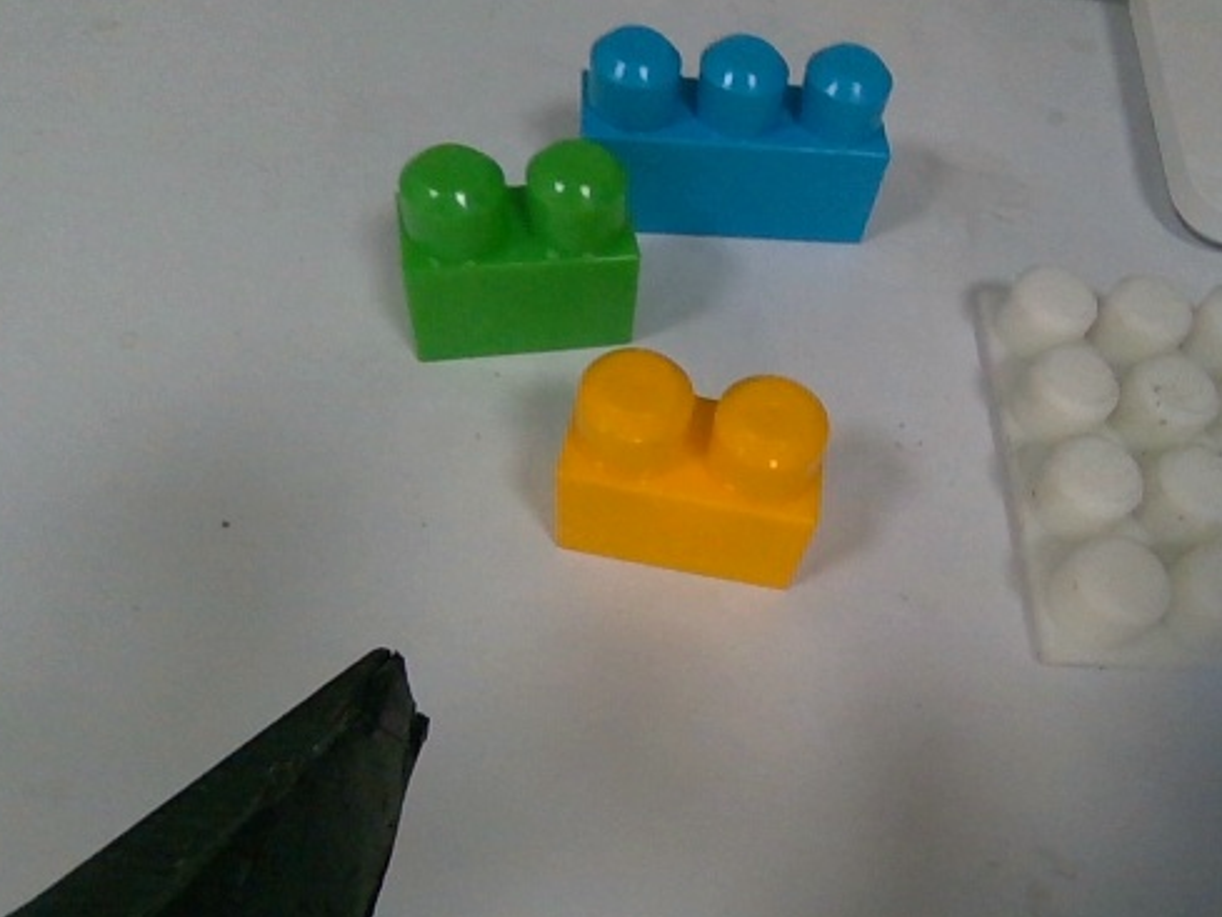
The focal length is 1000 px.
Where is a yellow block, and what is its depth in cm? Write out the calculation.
Location: (690, 465)
Opposite edges: (565, 441), (820, 491)
Span in pixels = √((820 − 565)² + (491 − 441)²) = 260 px
Real span ≈ 6.1 cm
Distance from the camera = focal length × real span ÷ span in pixels = 1000 × 6.1 ÷ 260 = 23.5 cm
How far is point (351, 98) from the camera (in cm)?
34.5
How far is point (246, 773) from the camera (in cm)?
7.8
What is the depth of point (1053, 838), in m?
0.245
